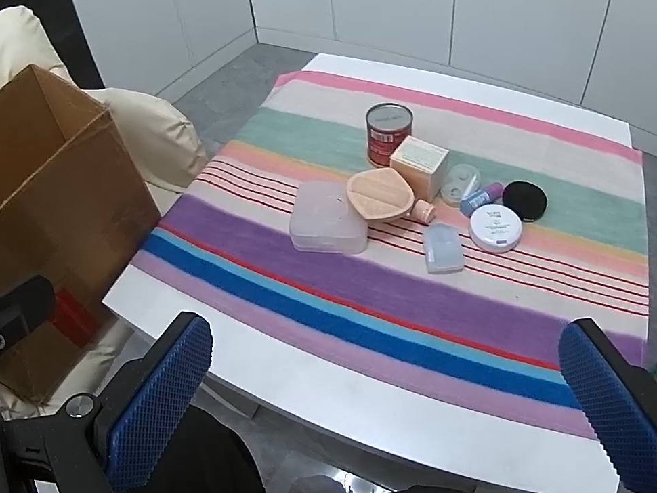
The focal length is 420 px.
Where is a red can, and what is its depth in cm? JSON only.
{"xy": [389, 135], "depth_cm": 47.3}
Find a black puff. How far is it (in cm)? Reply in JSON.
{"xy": [525, 200], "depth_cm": 46.0}
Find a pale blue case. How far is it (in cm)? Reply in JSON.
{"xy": [443, 248], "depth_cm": 41.5}
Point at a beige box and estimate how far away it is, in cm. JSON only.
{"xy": [420, 166], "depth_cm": 44.2}
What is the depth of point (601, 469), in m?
0.266
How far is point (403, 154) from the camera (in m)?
0.452
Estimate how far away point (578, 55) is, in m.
1.133
